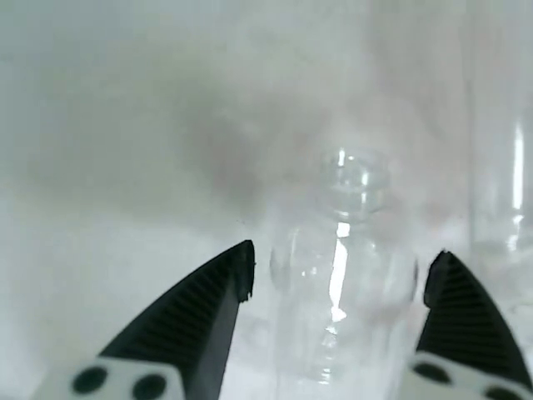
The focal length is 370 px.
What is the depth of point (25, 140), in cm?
11.8
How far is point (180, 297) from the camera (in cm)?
10.2
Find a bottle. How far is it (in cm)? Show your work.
Pixel: (343, 268)
Endpoints: (271, 273), (416, 273)
Apparent size = 416 − 271 = 145 px
Physical size ≈ 5.3 cm
Depth = focal length × physical size / apparent size = 370 × 5.3 / 145 = 13.5 cm
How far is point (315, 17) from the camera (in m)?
0.100
